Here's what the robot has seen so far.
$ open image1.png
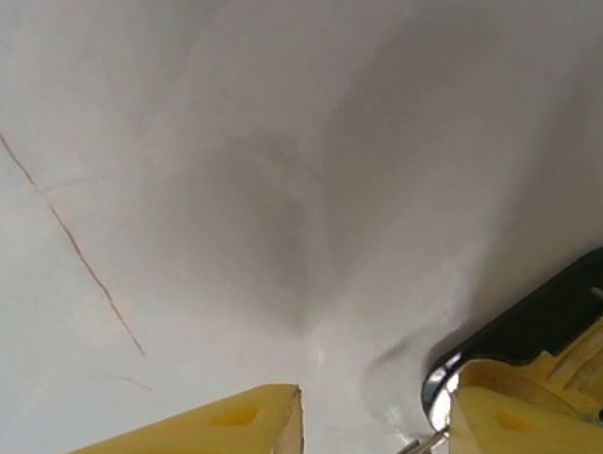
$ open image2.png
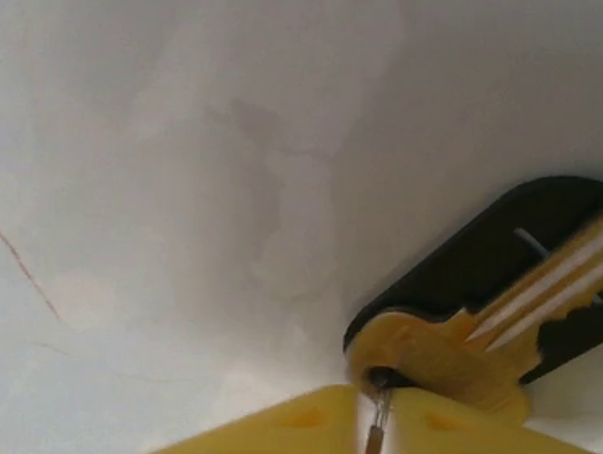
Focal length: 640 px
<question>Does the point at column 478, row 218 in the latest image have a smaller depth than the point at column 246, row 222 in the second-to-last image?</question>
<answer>yep</answer>
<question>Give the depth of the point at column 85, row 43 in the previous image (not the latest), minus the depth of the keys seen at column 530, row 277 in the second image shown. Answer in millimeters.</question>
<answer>20mm</answer>
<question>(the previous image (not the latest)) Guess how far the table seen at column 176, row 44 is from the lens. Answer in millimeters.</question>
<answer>roughly 87mm</answer>
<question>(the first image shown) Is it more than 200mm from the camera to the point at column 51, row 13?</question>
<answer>nope</answer>
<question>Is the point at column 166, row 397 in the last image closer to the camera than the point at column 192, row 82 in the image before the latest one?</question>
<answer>nope</answer>
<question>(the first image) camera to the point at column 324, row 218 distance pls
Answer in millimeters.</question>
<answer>roughly 93mm</answer>
